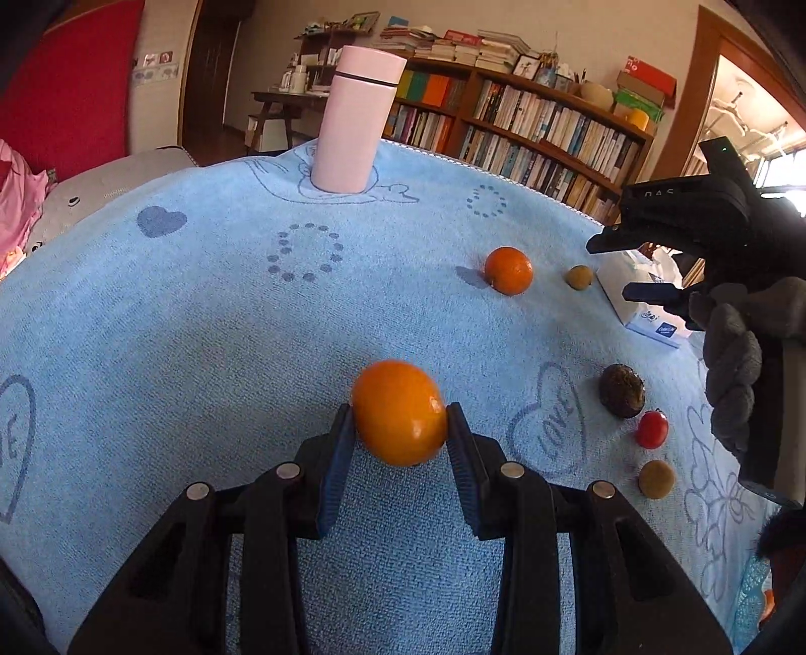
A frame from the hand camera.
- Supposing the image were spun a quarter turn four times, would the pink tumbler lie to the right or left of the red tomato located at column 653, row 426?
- Left
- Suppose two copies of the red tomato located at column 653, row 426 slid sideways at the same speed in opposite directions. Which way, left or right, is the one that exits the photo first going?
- Right
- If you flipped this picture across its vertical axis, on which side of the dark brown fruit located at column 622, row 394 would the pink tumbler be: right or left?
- Right
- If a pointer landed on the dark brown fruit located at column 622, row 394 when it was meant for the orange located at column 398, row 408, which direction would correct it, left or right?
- Left
